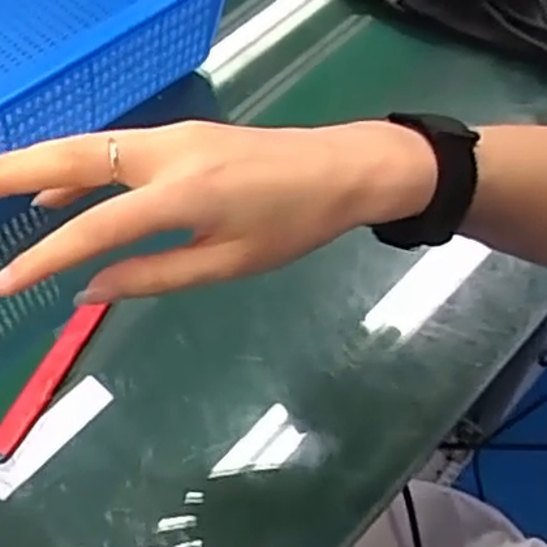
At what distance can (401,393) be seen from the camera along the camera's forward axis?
514 mm

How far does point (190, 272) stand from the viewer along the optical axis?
323mm

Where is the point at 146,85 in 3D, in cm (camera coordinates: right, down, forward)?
(-9.5, -14.1, 61.0)

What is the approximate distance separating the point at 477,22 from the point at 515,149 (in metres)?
0.33

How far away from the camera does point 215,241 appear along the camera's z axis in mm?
323

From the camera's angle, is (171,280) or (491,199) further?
(491,199)

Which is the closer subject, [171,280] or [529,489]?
[171,280]

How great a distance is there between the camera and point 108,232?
0.30 meters

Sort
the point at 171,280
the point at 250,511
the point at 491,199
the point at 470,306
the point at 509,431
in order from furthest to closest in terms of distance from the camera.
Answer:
1. the point at 509,431
2. the point at 470,306
3. the point at 250,511
4. the point at 491,199
5. the point at 171,280

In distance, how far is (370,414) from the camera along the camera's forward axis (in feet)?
1.67

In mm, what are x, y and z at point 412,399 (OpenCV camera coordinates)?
(80, 74, 510)

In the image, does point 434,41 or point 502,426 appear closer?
point 434,41

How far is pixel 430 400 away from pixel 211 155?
254 millimetres

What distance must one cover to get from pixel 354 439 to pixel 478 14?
37.5cm

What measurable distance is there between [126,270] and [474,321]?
0.28 metres

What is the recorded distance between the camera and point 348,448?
499 mm

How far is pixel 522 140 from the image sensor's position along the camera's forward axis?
1.310 feet

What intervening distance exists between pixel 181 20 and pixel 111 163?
0.990 ft

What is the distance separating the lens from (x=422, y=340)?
531 mm

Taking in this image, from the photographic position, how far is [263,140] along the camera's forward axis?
1.079 ft

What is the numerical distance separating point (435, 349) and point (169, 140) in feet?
0.88

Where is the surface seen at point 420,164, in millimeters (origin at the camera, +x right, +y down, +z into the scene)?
(59, -44, 346)

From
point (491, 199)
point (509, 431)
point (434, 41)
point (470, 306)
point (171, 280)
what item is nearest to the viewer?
point (171, 280)
